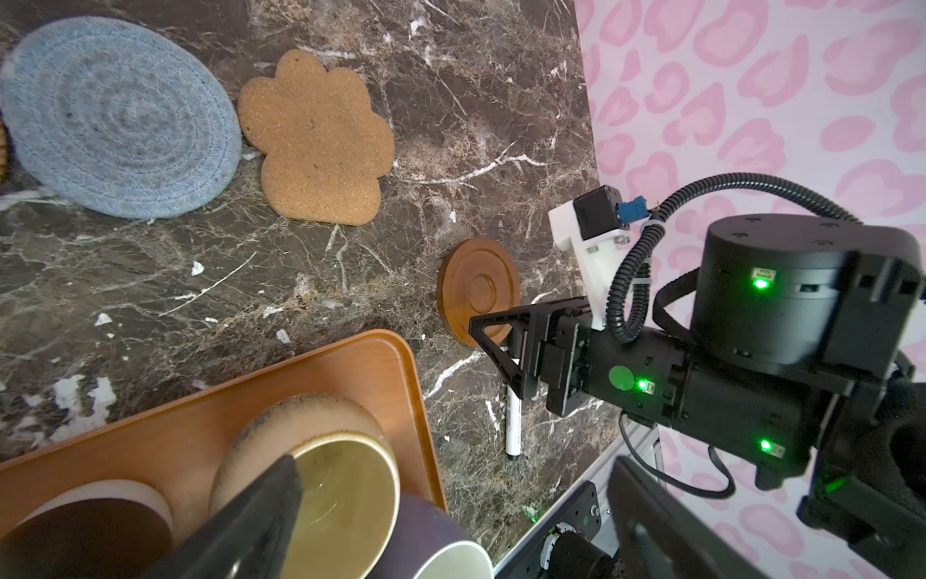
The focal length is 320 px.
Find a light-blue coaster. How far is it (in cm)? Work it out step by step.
Location: (120, 117)
Edge pixels: (76, 202), (159, 35)
Apparent size = sqrt((159 - 76)**2 + (202 - 35)**2) = 186 px
True size ~ 10.8 cm
Distance = focal length * true size / apparent size = 320 * 10.8 / 186 = 18.6 cm
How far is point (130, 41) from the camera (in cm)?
19.3
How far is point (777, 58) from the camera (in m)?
0.383
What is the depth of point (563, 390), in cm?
21.5
